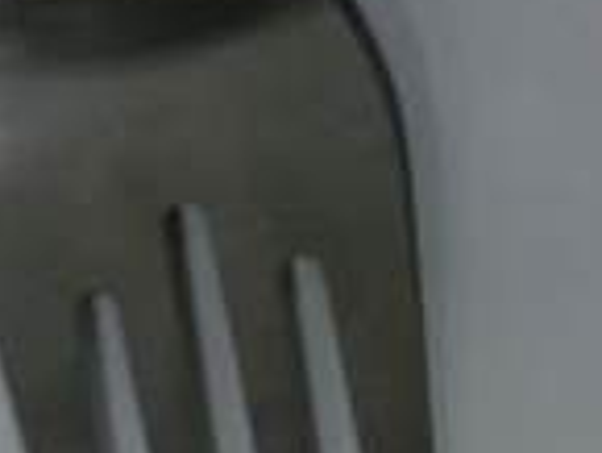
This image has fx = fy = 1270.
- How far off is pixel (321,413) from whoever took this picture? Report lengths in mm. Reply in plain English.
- The distance between the lens and pixel (321,413) is 136 mm.
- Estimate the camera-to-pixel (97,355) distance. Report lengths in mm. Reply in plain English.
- Seen from the camera, pixel (97,355) lies at a depth of 129 mm.
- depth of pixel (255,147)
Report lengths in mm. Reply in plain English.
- From where the picture was taken, pixel (255,147) is about 119 mm away.
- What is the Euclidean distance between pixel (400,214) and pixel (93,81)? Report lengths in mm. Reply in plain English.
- Measured point to point, pixel (400,214) and pixel (93,81) are 32 mm apart.
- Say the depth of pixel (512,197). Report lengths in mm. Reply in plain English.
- The distance between the lens and pixel (512,197) is 128 mm.
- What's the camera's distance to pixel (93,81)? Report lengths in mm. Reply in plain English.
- Pixel (93,81) lies at roughly 114 mm from the camera.
